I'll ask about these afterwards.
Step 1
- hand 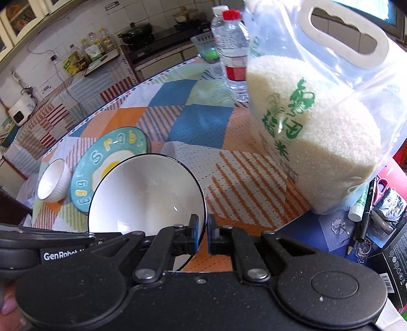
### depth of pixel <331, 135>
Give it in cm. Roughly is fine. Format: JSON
{"answer_cm": 15}

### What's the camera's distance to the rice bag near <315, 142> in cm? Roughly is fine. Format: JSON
{"answer_cm": 15}

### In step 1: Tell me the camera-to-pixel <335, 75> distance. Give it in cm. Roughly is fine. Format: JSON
{"answer_cm": 13}

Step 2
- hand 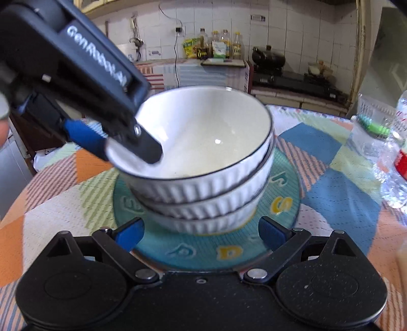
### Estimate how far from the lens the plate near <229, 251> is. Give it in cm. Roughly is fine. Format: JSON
{"answer_cm": 15}

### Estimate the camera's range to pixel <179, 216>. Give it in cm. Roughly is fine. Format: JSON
{"answer_cm": 11}

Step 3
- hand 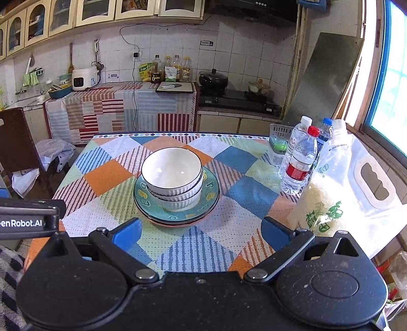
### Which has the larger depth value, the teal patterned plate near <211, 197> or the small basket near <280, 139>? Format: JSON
{"answer": "small basket"}

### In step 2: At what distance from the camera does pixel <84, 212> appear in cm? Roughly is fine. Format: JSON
{"answer_cm": 22}

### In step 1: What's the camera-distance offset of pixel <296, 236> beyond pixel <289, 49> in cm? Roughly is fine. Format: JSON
{"answer_cm": 6}

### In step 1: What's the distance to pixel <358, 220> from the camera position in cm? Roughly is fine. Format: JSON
{"answer_cm": 19}

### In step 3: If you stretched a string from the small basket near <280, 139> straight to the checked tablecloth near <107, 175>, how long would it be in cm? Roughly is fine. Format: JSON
{"answer_cm": 54}

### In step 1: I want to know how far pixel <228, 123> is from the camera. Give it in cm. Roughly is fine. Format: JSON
{"answer_cm": 37}

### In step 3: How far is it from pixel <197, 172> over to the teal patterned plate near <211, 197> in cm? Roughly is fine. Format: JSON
{"answer_cm": 9}

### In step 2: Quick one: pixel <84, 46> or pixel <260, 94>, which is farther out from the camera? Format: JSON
{"answer": "pixel <260, 94>"}

